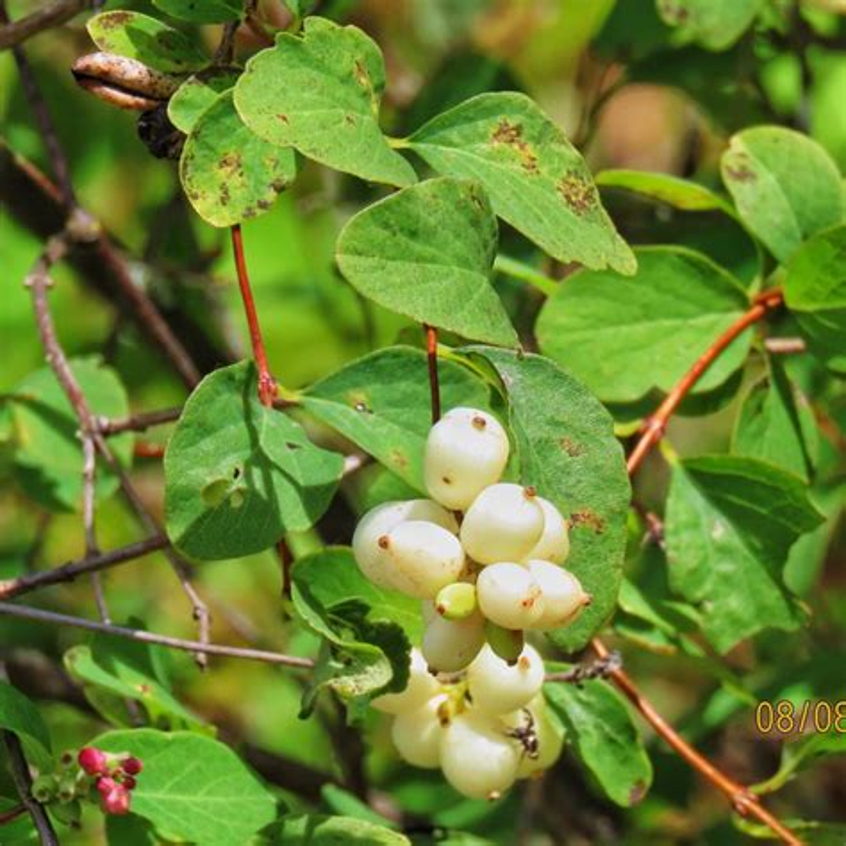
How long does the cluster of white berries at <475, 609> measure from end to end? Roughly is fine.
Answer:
2in
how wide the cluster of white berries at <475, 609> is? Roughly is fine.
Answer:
1in
